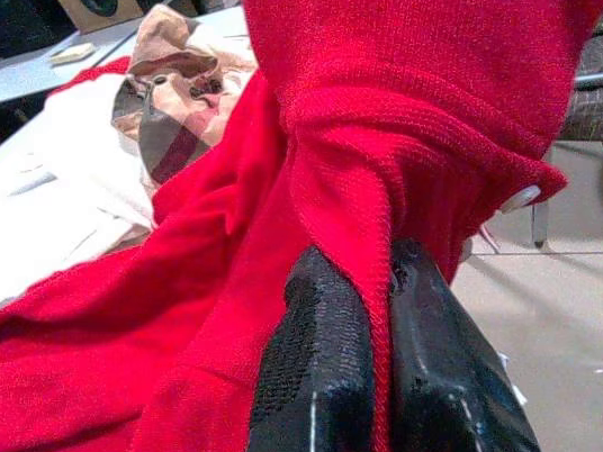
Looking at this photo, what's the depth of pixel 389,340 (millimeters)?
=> 64 mm
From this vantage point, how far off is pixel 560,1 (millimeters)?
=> 93 mm
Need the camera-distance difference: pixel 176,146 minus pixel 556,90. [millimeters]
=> 257 mm
